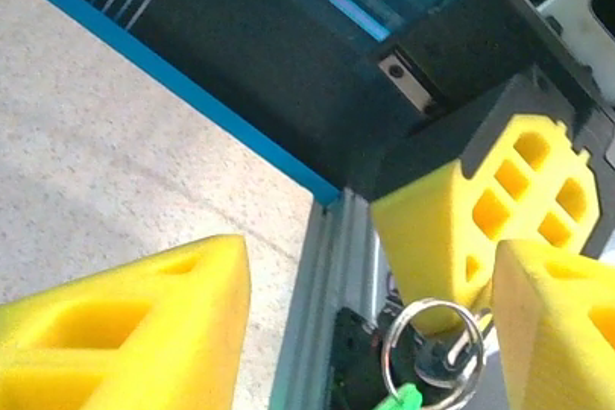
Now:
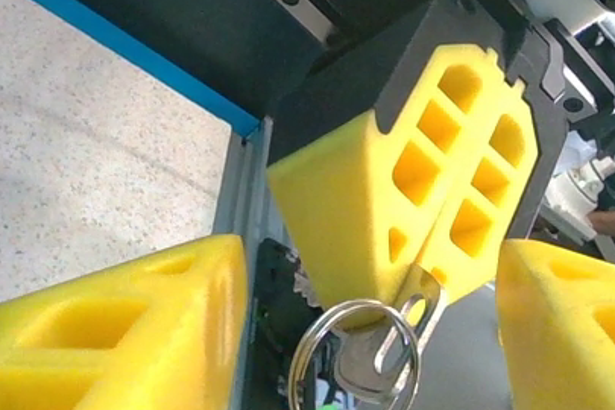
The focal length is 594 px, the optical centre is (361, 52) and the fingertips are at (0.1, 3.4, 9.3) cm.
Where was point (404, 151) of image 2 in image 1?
[483, 195]
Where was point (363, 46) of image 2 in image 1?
[454, 113]
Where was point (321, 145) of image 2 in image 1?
[416, 185]
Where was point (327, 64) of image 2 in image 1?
[423, 128]
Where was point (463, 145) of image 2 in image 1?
[532, 197]
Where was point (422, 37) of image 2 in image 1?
[502, 106]
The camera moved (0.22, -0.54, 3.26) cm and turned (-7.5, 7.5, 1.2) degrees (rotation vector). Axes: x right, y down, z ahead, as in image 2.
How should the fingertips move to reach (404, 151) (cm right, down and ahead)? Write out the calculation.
In image 1: (483, 195)
Lens distortion: small
Without the rotation = (483, 195) rotated by (7.5, -7.5, -1.2) degrees = (404, 111)
Shift in y = 111 - 151 = -40 px
Pixels from centre = 111 - 52 = 59 px
Depth = (focal length * move down - pixels from centre * move ahead) / shift = (594 * (-0.54) - 59 * 3.26) / (-40) = (-320.76 - 192.34) / (-40) = -513.1 / (-40) = 12.8 cm
Right of the camera = (x - centre x) * depth / focal length = (404 - 361) * 12.8 / 594 = 0.9 cm
Down from the camera = (y - centre y) * depth / focal length = (151 - 52) * 12.8 / 594 = 2.1 cm
From the fingertips = (right, down, depth) - fingertips = (0.9, 2.1, 12.8) - (0.1, 3.4, 9.3) = (0.8, -1.3, 3.5) cm
Between the fingers? no
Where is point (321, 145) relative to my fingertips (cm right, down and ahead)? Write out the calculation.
In image 1: (416, 185)
Lens distortion: small
Without the rotation = (416, 185) rotated by (7.5, -7.5, -1.2) degrees = (340, 104)
Shift in y = 104 - 145 = -41 px
Pixels from centre = 104 - 52 = 52 px
Depth = (focal length * move down - pixels from centre * move ahead) / shift = (594 * (-0.54) - 52 * 3.26) / (-41) = (-320.76 - 169.52) / (-41) = -490.28 / (-41) = 12.0 cm
Right of the camera = (x - centre x) * depth / focal length = (321 - 361) * 12.0 / 594 = -0.8 cm
Down from the camera = (y - centre y) * depth / focal length = (145 - 52) * 12.0 / 594 = 1.9 cm
From the fingertips = (right, down, depth) - fingertips = (-0.8, 1.9, 12.0) - (0.1, 3.4, 9.3) = (-0.9, -1.5, 2.7) cm
Between the fingers? no
